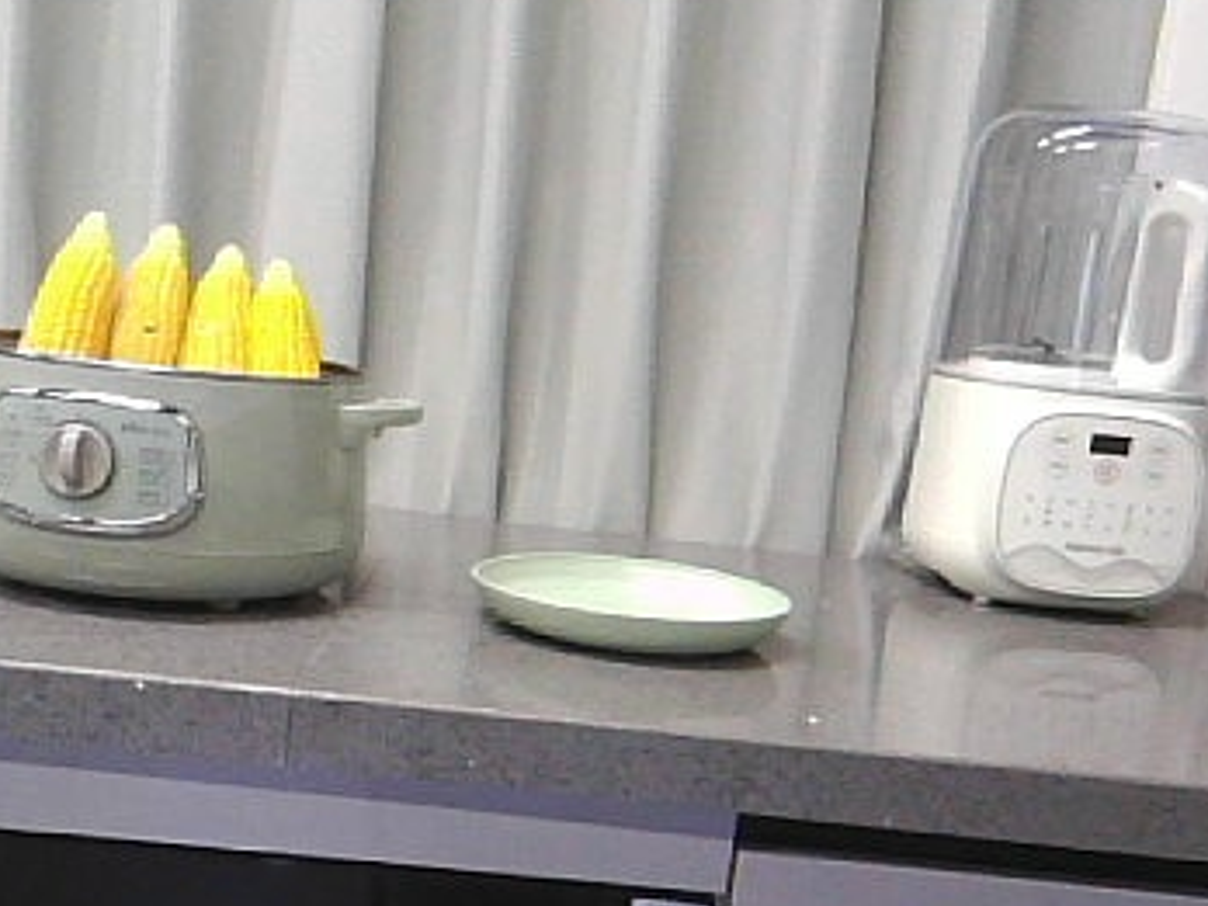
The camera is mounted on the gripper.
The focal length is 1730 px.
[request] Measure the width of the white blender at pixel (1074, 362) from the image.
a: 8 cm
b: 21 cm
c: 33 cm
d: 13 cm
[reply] b
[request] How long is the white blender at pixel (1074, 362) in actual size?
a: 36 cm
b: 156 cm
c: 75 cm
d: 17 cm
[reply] a
